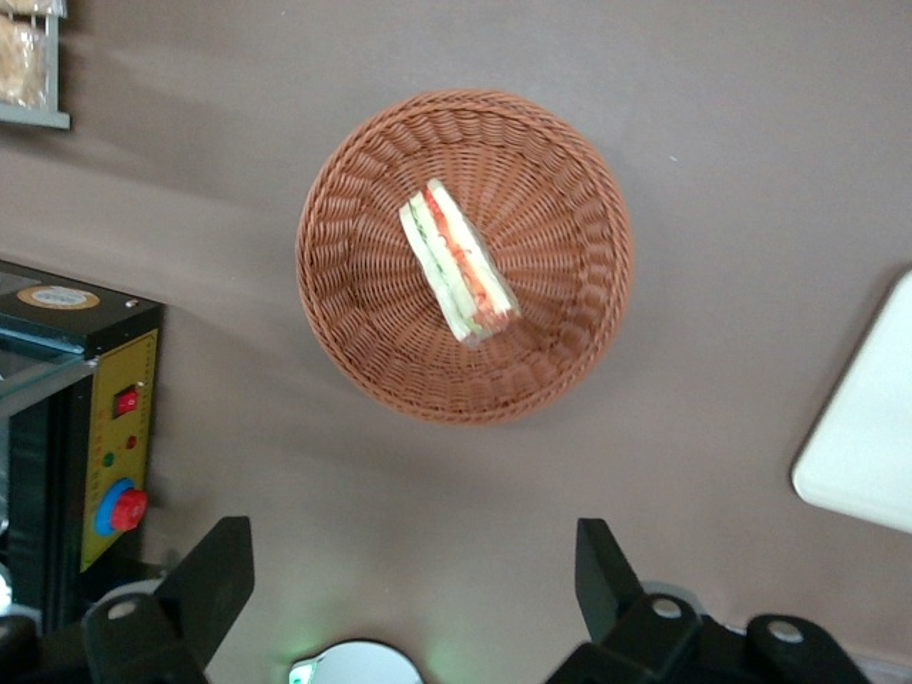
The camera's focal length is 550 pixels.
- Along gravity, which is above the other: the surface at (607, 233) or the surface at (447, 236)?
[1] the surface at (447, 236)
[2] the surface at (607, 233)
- [1] the surface at (447, 236)
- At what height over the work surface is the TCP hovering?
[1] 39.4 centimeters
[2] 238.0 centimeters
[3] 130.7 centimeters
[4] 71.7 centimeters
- [1] 39.4 centimeters
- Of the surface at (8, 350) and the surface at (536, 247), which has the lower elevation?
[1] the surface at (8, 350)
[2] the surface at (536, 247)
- [2] the surface at (536, 247)
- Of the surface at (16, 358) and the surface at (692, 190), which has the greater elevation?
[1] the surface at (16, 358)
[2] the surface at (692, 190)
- [1] the surface at (16, 358)
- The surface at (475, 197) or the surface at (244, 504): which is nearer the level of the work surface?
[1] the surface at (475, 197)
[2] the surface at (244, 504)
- [2] the surface at (244, 504)
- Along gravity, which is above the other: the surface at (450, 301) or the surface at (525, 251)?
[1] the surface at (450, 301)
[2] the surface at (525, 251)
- [1] the surface at (450, 301)
